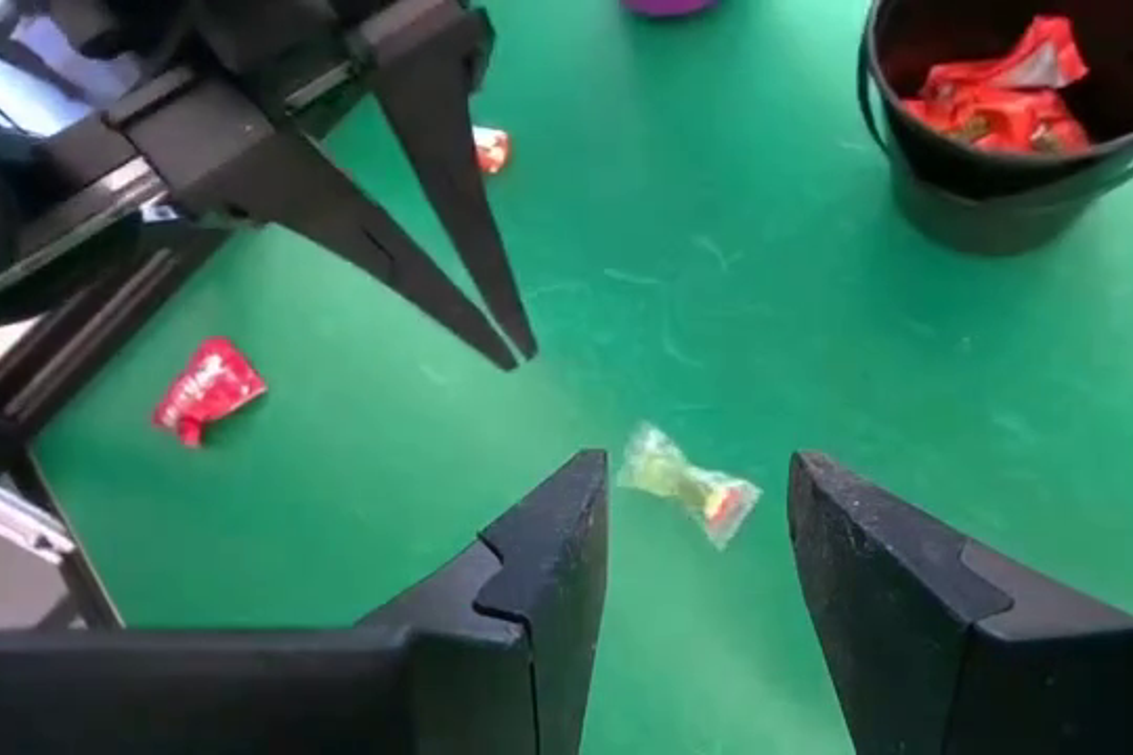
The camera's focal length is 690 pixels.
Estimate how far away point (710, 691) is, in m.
0.350
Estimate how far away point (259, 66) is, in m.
0.138
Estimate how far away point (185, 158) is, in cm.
13.3
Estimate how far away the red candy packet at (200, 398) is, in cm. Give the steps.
Actual span ≈ 6.8 cm
Edges: (171, 428), (242, 357)
Span in pixels = sqrt((242 - 171)^2 + (428 - 357)^2) = 100 px
Depth = focal length * actual span / span in pixels = 690 * 6.8 / 100 = 46.9 cm
